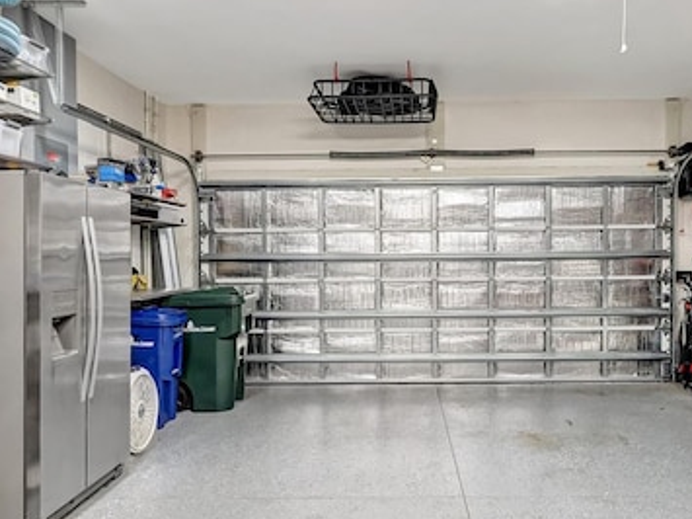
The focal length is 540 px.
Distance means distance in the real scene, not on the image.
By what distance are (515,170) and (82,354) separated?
4314 millimetres

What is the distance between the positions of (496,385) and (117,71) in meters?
4.59

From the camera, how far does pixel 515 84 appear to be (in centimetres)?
502

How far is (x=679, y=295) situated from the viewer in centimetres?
529

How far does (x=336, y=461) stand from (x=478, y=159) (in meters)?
3.46

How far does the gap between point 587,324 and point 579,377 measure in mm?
559

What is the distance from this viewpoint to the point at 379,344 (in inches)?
226

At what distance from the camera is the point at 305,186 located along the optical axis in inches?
227

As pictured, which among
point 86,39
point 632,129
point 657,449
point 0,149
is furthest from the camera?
point 632,129

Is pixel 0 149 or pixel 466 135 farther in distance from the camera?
pixel 466 135

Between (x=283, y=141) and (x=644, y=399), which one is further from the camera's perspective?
(x=283, y=141)

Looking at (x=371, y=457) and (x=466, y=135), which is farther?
(x=466, y=135)

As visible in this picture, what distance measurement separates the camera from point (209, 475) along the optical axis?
11.2ft

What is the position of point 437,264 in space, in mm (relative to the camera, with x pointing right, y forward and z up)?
(986, 5640, -50)

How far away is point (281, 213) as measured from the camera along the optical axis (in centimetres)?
583

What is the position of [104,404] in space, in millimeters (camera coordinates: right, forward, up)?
(-1316, 3185, -803)

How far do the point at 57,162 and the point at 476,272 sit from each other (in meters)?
3.82

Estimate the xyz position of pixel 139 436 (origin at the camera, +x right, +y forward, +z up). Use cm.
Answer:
(-135, 380, -117)

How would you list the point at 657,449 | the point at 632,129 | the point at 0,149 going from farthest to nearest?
the point at 632,129
the point at 657,449
the point at 0,149

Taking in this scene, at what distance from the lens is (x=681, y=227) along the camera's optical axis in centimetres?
526

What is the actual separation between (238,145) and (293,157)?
0.60 meters

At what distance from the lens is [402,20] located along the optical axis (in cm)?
361

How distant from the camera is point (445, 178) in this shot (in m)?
5.53
